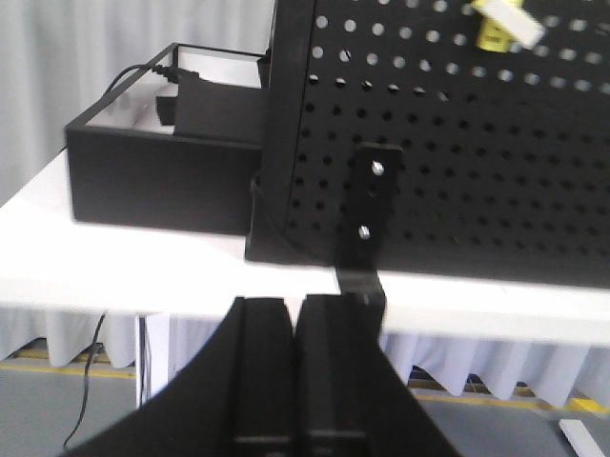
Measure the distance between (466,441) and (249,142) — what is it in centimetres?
121.0

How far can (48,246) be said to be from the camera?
319 mm

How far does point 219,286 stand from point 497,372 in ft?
4.16

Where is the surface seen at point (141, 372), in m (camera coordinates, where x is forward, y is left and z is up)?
(0.674, 0.216, -0.235)

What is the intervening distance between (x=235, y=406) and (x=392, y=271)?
0.906ft

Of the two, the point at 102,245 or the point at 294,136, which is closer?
the point at 294,136

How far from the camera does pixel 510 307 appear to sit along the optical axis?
329 millimetres

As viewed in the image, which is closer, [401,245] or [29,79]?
[401,245]

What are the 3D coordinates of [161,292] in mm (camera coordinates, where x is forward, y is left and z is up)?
(304, 85, -55)

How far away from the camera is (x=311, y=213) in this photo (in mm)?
314

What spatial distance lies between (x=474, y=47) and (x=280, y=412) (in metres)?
0.26

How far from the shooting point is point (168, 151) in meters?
0.32

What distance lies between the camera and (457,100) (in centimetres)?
28.5

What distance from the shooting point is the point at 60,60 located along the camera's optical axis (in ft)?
3.18

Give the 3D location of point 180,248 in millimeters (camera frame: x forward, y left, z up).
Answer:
(336, 81, -29)

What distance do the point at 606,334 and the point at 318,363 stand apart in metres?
0.35

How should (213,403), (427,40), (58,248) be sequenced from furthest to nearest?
(58,248), (427,40), (213,403)

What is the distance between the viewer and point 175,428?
65 mm

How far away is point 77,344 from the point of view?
49.41 inches

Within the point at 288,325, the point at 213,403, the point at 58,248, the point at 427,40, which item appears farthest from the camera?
the point at 58,248

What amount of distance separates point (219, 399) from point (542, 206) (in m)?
0.31

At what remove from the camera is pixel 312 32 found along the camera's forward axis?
10.40 inches

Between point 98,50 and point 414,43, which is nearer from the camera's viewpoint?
point 414,43
